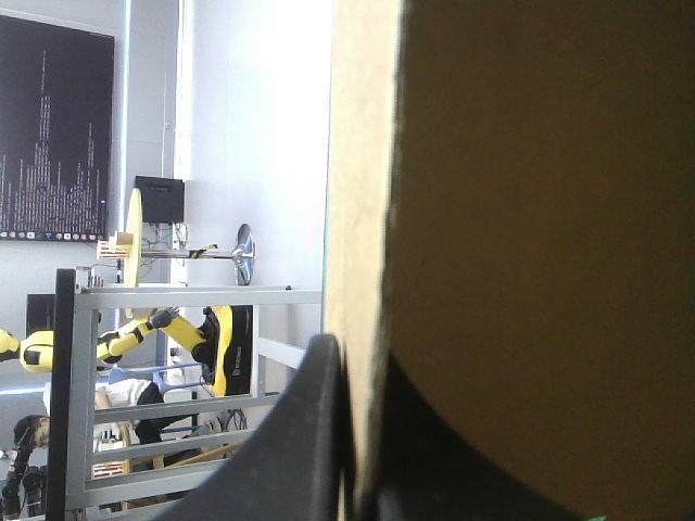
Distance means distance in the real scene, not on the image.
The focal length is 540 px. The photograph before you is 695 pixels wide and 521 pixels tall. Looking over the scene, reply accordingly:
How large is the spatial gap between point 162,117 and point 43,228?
1.116 m

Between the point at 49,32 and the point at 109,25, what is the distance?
0.389m

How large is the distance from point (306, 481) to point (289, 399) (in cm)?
2.3

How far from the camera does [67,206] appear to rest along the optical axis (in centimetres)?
372.7

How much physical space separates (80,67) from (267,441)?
14.136 feet

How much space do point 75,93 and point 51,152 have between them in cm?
44.5

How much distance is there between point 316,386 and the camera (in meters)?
0.092

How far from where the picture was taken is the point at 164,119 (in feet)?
13.043

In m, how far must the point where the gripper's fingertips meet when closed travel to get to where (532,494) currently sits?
0.061

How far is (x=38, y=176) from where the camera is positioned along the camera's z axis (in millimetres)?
3662

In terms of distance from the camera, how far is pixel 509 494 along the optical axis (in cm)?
6.2

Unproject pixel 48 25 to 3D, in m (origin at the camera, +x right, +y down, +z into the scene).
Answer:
(-2.010, -1.424, 3.705)

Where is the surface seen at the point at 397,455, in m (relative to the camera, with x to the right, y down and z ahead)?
(0.007, 0.030, 0.072)

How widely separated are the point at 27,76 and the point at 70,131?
17.04 inches

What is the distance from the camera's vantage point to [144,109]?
391.9cm

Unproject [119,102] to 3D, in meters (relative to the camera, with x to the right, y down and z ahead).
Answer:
(-1.606, -0.947, 3.902)

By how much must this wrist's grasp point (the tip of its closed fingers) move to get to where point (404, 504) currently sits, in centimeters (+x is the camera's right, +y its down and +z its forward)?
(0.5, -0.2, -6.0)

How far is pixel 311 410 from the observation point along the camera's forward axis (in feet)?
0.279

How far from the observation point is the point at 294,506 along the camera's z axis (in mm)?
60

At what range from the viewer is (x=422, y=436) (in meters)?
0.077
